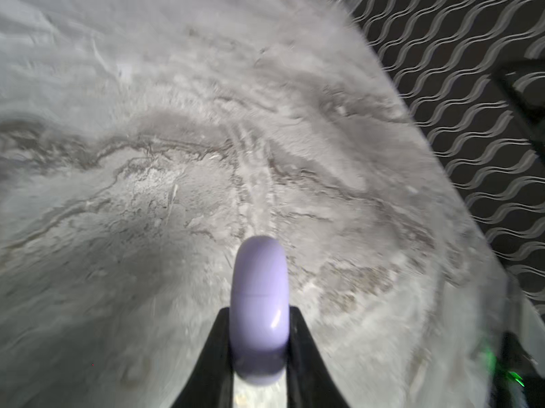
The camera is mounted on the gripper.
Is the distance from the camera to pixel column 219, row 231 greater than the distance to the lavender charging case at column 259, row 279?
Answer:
yes
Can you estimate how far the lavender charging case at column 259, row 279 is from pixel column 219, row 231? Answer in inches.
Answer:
around 4.3 inches
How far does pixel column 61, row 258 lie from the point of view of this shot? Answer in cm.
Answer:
around 12.0 centimetres
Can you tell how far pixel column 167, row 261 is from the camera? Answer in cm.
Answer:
around 14.9 centimetres
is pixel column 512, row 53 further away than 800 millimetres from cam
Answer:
no
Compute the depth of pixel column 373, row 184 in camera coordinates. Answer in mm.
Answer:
around 336 millimetres
